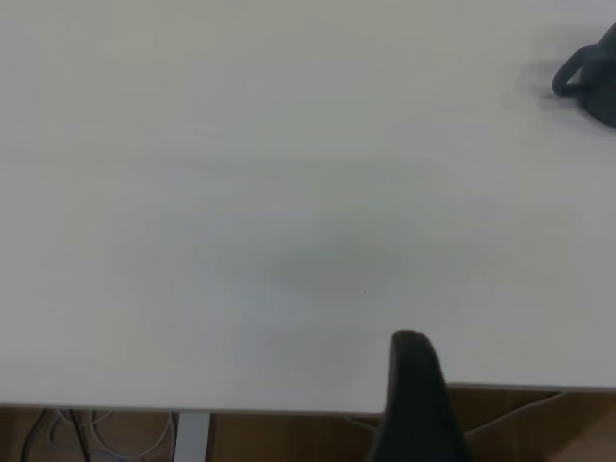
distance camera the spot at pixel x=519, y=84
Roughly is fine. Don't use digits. Fifty-eight centimetres.
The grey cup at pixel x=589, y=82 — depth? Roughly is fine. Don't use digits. Fifty-four centimetres.
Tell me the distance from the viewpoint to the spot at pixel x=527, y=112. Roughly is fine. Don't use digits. Fifty-seven centimetres.
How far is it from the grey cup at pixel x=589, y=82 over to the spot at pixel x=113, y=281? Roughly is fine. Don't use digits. Forty-six centimetres.
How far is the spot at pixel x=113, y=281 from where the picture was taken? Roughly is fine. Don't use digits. Forty-nine centimetres.
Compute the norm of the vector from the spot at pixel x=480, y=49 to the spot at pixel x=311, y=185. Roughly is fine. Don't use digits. Twenty-three centimetres.
